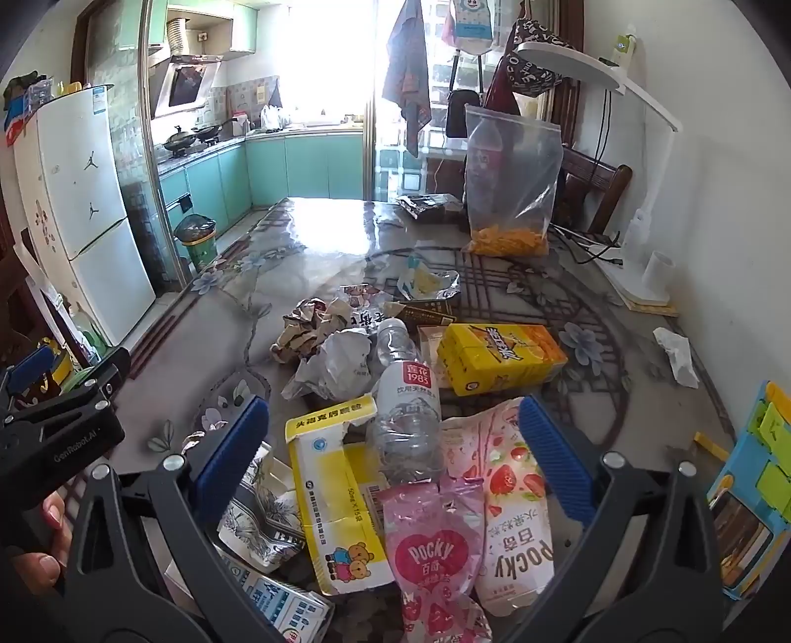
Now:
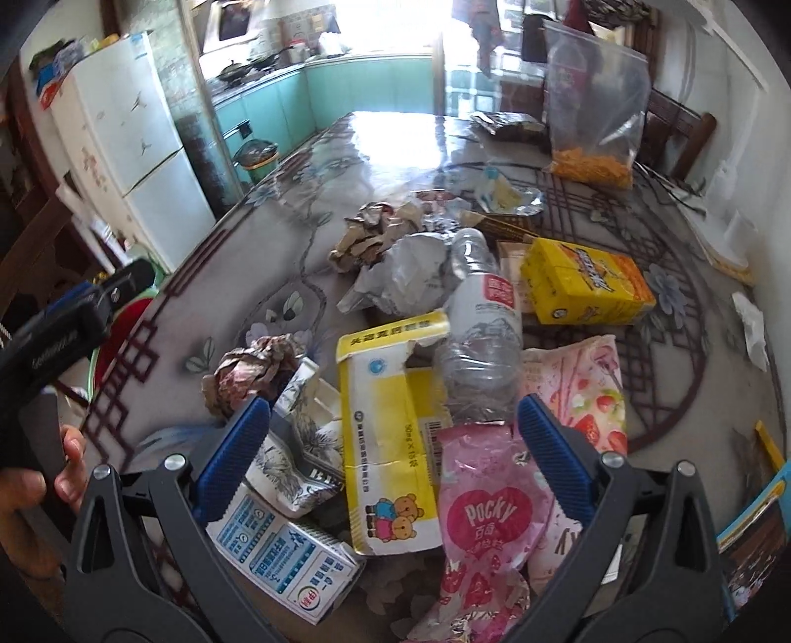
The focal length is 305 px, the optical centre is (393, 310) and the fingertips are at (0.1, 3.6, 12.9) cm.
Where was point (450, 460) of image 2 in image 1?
[389, 514]
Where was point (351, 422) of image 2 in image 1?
[304, 490]
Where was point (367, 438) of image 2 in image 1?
[318, 502]
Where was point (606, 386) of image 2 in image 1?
[518, 439]
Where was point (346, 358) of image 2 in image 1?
[293, 439]
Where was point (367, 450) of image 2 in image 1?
[319, 511]
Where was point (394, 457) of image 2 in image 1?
[342, 514]
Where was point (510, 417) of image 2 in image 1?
[436, 474]
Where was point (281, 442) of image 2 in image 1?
[247, 510]
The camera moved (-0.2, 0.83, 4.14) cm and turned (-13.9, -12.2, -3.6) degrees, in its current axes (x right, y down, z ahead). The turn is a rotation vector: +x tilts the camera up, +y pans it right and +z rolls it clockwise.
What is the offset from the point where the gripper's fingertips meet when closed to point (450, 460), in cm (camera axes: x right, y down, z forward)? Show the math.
Match in image 1: (389, 514)
Lens distortion: too large to triangulate
Depth by eye ≈ 14.8 cm
Right of the camera ≈ 3.0 cm
Down from the camera ≈ 8.1 cm
From the fingertips = (right, down, depth) - fingertips = (3.0, 8.1, 14.8) - (0.1, 3.6, 12.9) = (2.9, 4.5, 1.9) cm
Between the fingers? no
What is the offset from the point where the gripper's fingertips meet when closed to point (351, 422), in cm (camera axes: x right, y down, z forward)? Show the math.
Match in image 1: (304, 490)
Lens distortion: too large to triangulate
Depth by eye ≈ 16.0 cm
Right of the camera ≈ -2.3 cm
Down from the camera ≈ 6.2 cm
From the fingertips = (right, down, depth) - fingertips = (-2.3, 6.2, 16.0) - (0.1, 3.6, 12.9) = (-2.4, 2.6, 3.1) cm
Between the fingers? no
